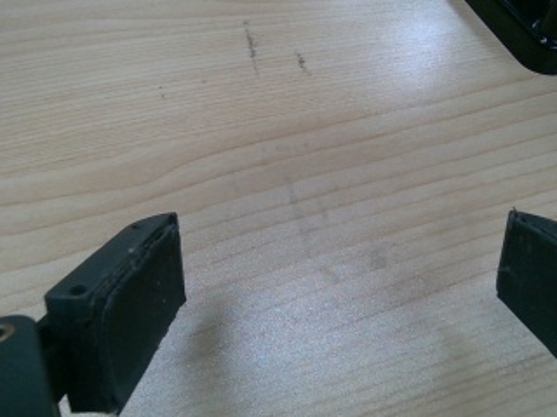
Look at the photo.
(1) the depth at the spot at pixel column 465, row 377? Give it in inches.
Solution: 4 in
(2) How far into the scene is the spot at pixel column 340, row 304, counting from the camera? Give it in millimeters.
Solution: 115 mm
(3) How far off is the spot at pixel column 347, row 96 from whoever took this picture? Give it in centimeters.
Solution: 16 cm
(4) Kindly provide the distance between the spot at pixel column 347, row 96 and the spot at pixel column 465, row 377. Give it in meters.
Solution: 0.11 m
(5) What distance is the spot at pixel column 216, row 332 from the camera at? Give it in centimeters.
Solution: 11 cm
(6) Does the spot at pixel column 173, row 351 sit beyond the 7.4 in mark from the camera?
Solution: no
